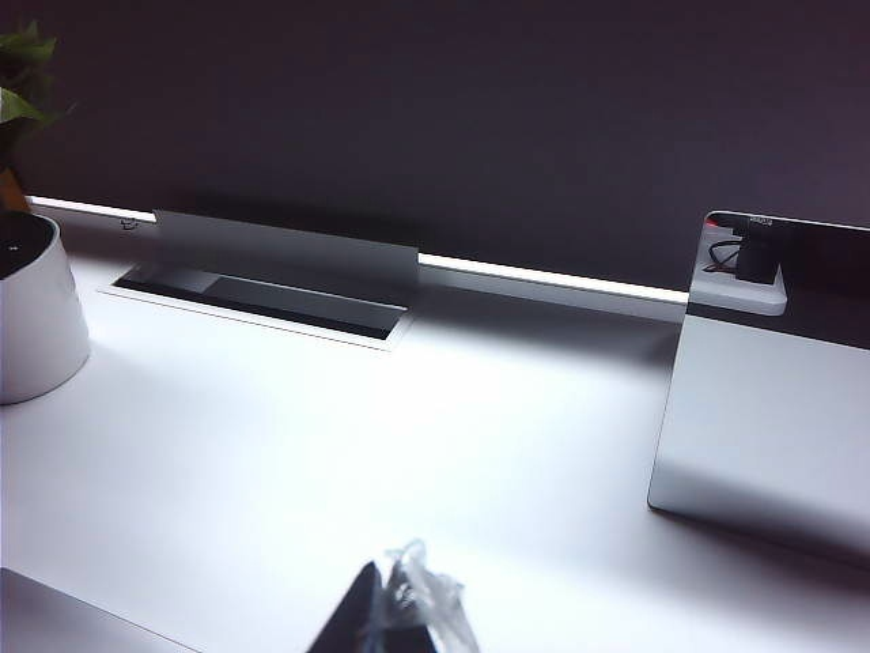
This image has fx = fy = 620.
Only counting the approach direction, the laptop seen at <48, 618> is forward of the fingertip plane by one hundred eighty-four millimetres.
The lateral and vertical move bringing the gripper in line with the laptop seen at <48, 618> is two hundred sixty-two millimetres to the left and three hundred six millimetres down.
